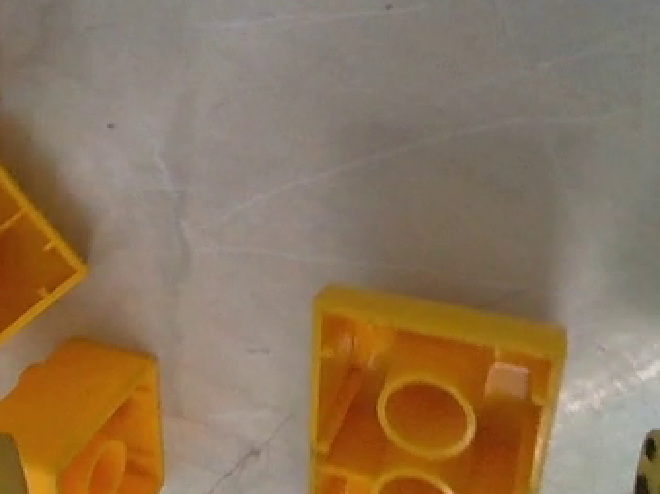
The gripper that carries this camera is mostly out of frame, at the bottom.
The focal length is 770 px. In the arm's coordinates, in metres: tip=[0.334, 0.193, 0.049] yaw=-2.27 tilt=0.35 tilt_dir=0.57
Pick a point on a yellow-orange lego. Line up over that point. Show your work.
Yellow-orange lego: pixel (435, 395)
Going straight down, the gripper lands at: (368, 390)
Offset right in the image ≈ 0.010 m
Offset up in the image ≈ 0.001 m
Image right, in the arm's axes = (cos(yaw), sin(yaw)) = (cos(-2.27), sin(-2.27)) = (-0.644, -0.765)
Image up, in the arm's axes = (-sin(yaw), cos(yaw)) = (0.765, -0.644)
Move = offset right × image right + offset up × image up = 0.010 × (-0.644, -0.765) + 0.001 × (0.765, -0.644) = (-0.006, -0.008) m
Goal = tip + move = (0.334, 0.193) + (-0.006, -0.008) = (0.328, 0.185) m
Distance to move = √((-0.006)² + (-0.008)²) = 0.010 m
Lined up to begin with (within 0.02 m)? 0.010 < 0.02, so yes
